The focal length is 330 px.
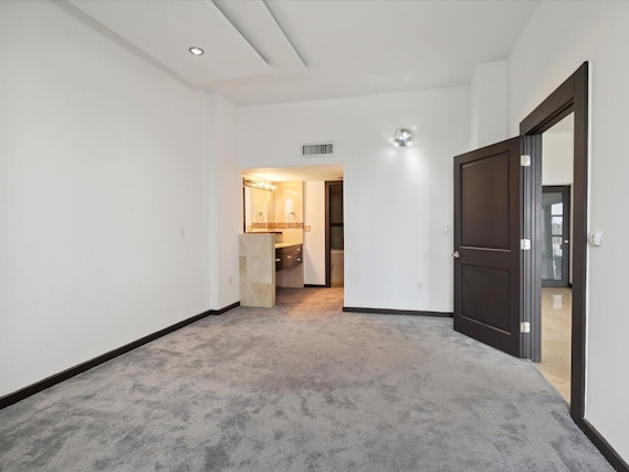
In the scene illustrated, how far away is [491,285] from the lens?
3247mm

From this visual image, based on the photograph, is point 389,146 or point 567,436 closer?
point 567,436

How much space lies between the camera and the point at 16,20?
7.86 feet

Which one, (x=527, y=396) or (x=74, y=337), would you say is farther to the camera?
(x=74, y=337)

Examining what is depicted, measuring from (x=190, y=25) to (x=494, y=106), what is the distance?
10.5 feet

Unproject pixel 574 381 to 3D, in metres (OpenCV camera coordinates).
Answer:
(1.63, 0.91, 1.98)

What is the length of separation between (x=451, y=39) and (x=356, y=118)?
1635 millimetres

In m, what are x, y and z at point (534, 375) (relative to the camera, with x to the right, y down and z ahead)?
(1.81, 1.14, 2.61)

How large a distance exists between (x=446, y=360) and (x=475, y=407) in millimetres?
778

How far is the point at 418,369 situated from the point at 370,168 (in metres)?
2.75

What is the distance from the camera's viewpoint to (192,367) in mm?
2908

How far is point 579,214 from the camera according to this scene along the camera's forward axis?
192 cm

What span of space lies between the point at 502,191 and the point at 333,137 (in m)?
2.42

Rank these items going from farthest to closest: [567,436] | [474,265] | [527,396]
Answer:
[474,265] → [527,396] → [567,436]

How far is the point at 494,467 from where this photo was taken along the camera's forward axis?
162 cm

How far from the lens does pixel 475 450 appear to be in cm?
174

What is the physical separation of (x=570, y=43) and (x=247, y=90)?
3533 mm

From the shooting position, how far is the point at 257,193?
20.7 feet

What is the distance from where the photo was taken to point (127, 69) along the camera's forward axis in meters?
3.32

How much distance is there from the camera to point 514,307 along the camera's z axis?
296cm

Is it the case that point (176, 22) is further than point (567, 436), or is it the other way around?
point (176, 22)

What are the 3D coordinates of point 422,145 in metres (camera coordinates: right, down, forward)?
(1.47, -1.23, 4.34)

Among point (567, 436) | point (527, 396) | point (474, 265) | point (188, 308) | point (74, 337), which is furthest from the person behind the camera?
point (188, 308)
